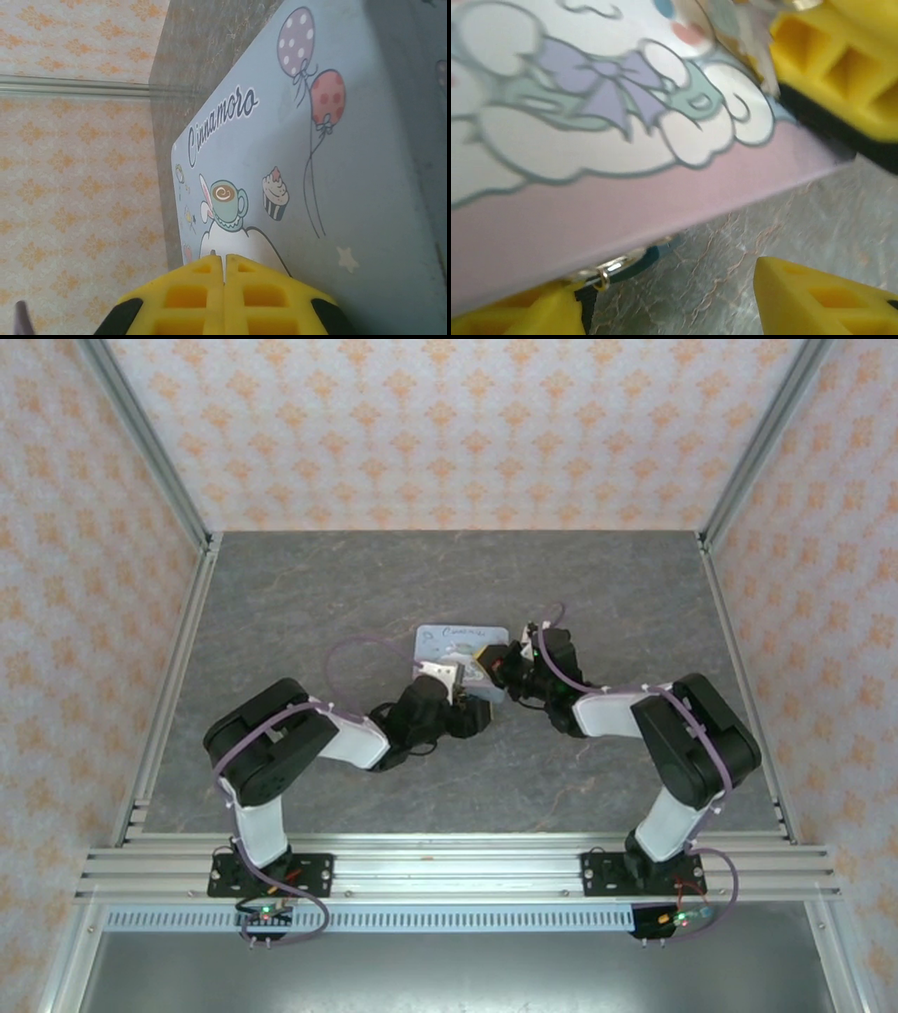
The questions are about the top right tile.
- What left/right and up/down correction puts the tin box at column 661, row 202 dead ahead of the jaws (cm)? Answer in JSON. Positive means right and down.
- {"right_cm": -0.2, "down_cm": -4.6}
